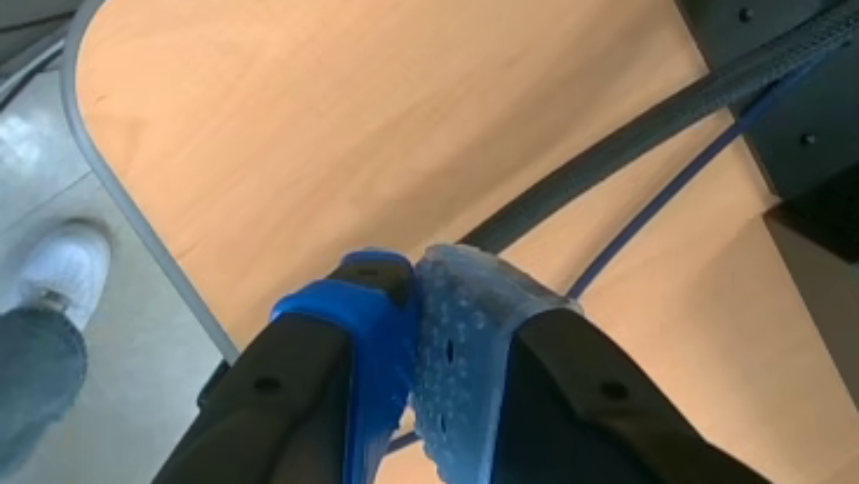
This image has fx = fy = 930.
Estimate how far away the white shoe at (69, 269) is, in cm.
112.8
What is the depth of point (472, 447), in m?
0.113
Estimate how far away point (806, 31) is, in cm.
33.0
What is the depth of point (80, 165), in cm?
117.4
